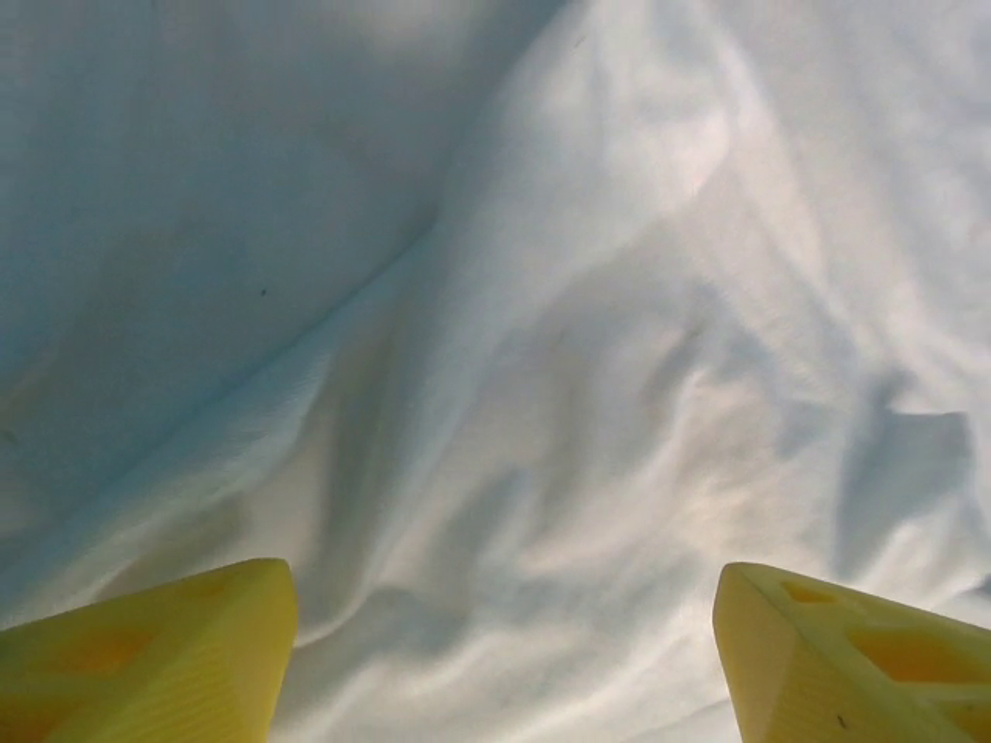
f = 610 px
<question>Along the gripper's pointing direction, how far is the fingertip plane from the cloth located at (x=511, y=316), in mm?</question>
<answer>54mm.</answer>
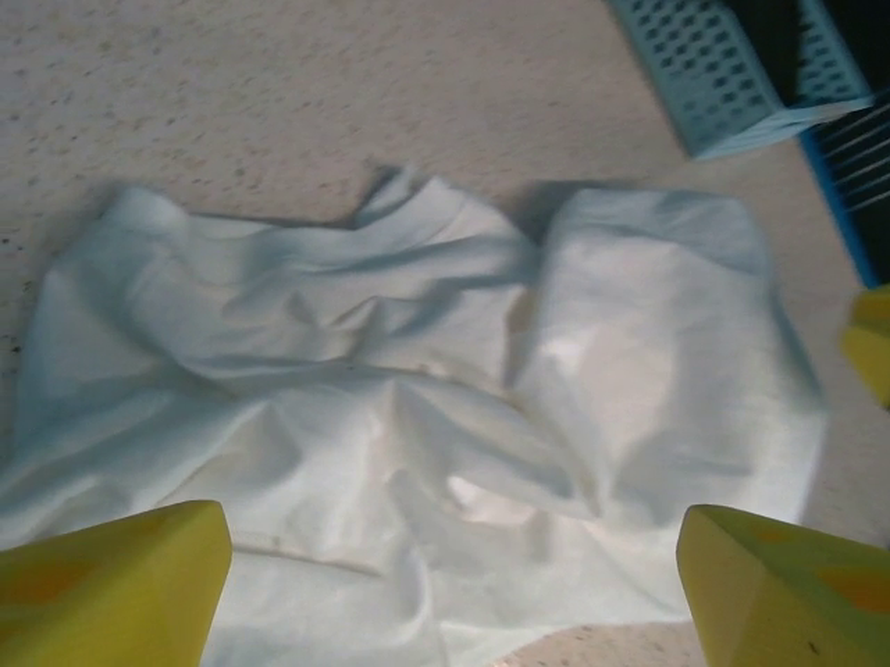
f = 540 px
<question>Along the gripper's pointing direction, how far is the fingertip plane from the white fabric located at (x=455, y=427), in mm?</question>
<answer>119mm.</answer>
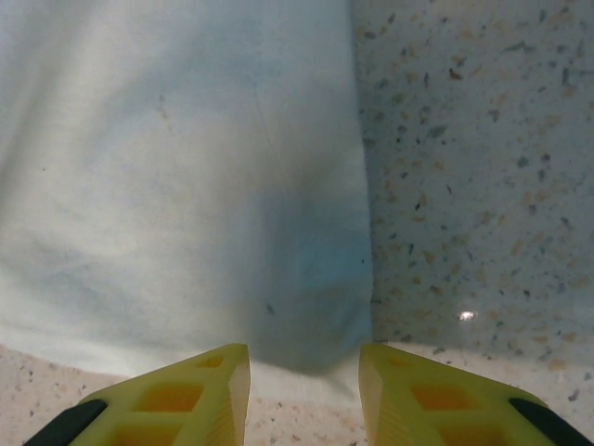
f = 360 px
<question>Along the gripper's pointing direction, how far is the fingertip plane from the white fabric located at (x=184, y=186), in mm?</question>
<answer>27mm.</answer>
